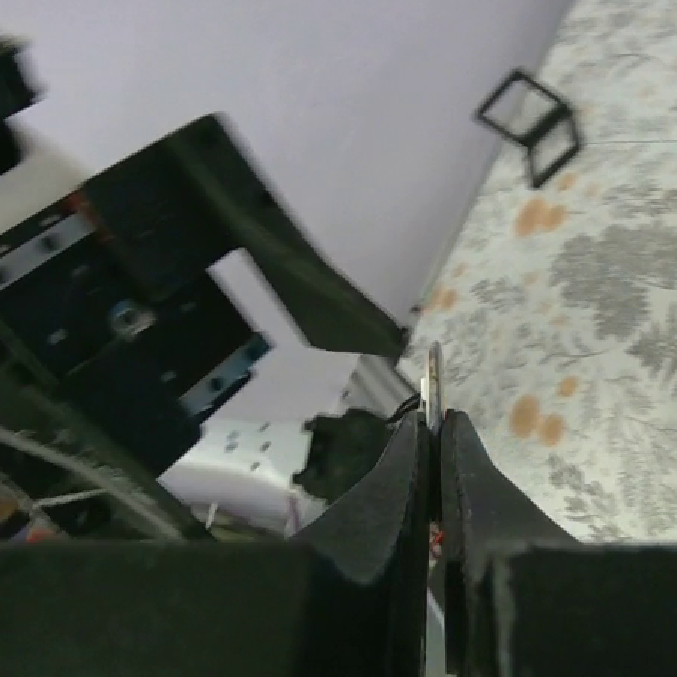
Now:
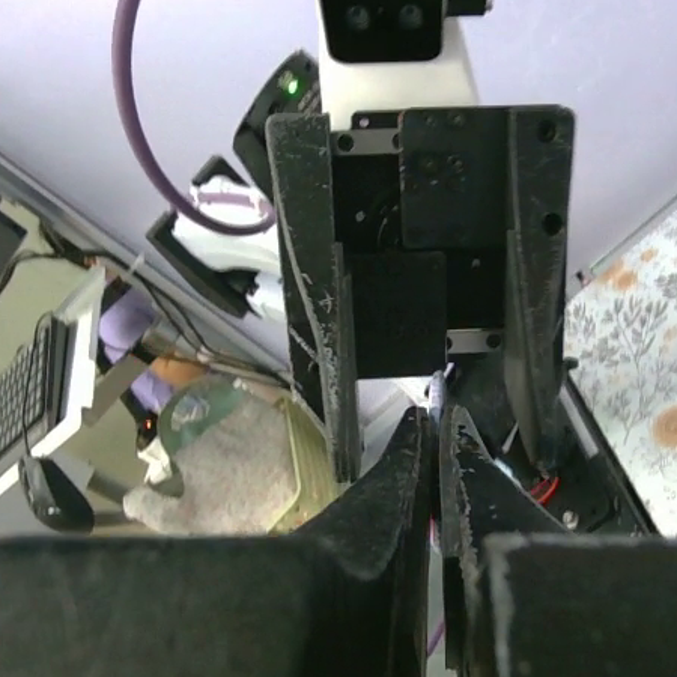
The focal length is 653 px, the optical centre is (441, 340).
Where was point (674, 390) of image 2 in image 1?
[514, 384]
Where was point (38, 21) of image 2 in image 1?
out of view
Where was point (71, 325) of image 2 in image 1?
out of view
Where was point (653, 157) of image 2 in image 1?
[435, 181]
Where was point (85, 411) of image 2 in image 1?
out of view
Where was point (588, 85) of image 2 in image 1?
[348, 143]
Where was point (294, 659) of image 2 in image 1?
on the gripper
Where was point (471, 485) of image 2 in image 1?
on the gripper
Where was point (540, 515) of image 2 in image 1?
on the gripper
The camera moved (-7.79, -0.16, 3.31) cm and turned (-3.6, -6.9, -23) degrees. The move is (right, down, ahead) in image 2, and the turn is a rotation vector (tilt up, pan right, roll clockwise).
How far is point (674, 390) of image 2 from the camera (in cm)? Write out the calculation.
In image 1: (514, 384)
Lens distortion: small
Without the rotation = (514, 384) rotated by (3.6, 6.9, 23) degrees = (577, 386)
Shift in x = 577 - 674 = -97 px
Pixels from centre = 577 - 441 = 136 px
Depth = (focal length × move right - pixels from centre × move ahead) / shift = (653 × (-7.79) - 136 × 3.31) / (-97) = (-5086.87 - 450.16) / (-97) = -5537.03 / (-97) = 57.1 cm
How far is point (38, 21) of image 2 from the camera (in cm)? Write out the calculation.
In image 1: out of view, so can't triangulate
Estimated depth ≈ 65.2 cm
